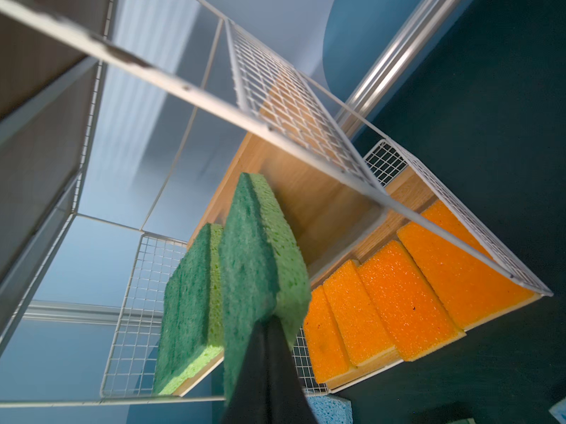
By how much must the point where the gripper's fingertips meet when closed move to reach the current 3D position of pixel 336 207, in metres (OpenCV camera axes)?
(0.036, -0.049, 0.029)

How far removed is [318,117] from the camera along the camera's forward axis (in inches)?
6.13

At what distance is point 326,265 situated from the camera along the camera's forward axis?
0.437 feet

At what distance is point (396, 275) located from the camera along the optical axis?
0.326m

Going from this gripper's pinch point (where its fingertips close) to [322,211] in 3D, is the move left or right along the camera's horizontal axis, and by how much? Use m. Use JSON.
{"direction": "right", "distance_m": 0.030}

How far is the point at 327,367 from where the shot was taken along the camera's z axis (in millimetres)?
370

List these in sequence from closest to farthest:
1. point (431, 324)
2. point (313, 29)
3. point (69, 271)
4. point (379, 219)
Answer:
point (379, 219) < point (431, 324) < point (313, 29) < point (69, 271)

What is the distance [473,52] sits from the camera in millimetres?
353

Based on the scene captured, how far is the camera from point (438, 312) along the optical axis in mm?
280

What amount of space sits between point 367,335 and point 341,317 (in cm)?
4.5

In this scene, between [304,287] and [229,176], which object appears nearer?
[304,287]

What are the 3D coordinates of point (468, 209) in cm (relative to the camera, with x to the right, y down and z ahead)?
(22.1, -0.3, 31.0)

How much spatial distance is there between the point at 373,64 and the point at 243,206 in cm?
35.9

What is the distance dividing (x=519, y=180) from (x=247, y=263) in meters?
0.322

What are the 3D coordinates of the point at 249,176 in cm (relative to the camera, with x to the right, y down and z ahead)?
(-2.5, -2.4, 16.9)

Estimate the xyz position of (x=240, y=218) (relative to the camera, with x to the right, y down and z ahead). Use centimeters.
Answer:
(-2.9, 0.4, 15.3)

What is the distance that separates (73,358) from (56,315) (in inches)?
4.50

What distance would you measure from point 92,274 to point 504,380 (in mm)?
763

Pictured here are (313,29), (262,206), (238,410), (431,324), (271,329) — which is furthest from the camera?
(313,29)

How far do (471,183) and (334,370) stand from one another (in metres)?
0.296

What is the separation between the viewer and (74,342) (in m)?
0.599

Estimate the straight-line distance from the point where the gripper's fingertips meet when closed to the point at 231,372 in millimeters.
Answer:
34

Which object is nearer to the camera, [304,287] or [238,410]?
[238,410]

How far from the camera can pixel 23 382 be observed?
506 mm

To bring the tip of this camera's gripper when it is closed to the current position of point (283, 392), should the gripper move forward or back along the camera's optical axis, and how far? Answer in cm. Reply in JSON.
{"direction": "back", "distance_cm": 3.3}

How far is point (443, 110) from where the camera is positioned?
1.201 feet
